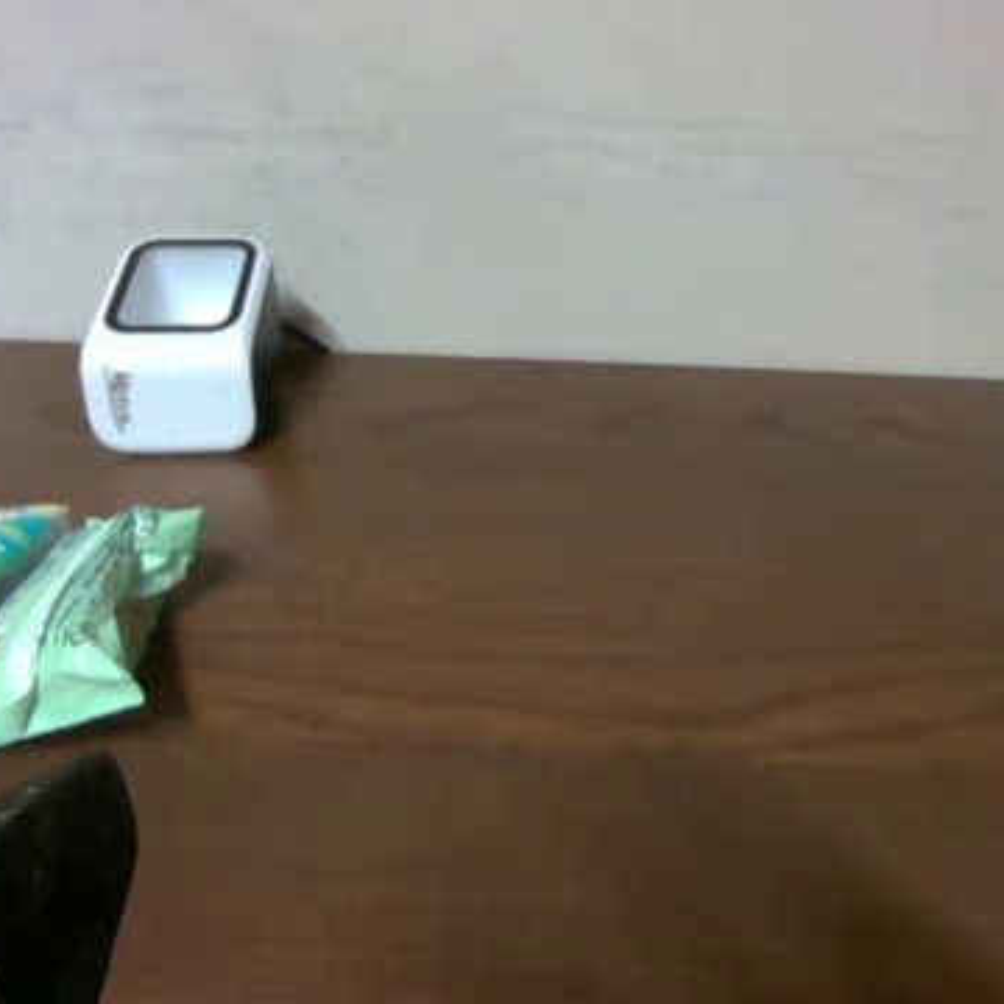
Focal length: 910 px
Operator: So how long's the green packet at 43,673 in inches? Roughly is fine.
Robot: Approximately 4in.
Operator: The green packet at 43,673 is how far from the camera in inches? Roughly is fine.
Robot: Approximately 12in.
